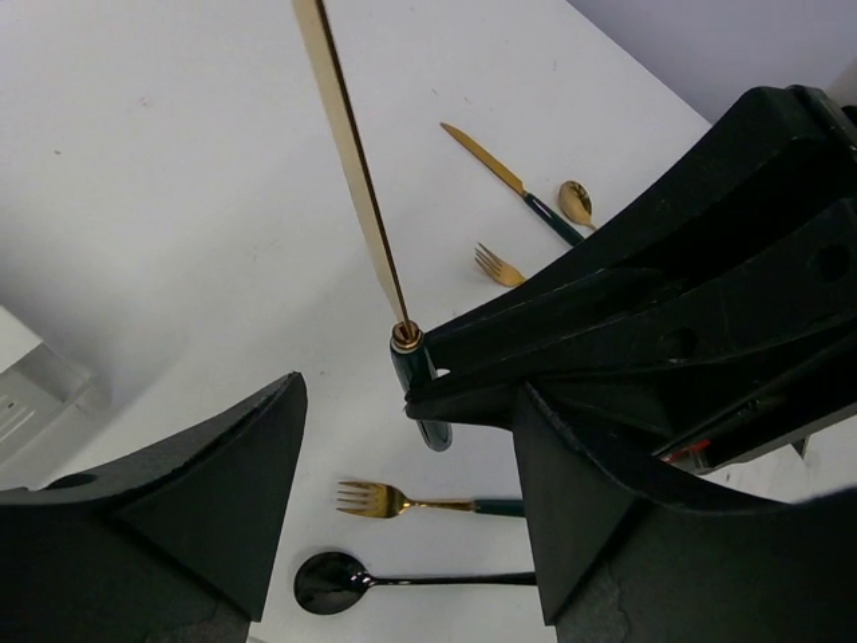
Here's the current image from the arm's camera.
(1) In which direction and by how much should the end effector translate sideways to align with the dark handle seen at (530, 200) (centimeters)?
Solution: 10.8cm to the right
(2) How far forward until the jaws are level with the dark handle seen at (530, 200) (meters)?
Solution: approximately 0.359m
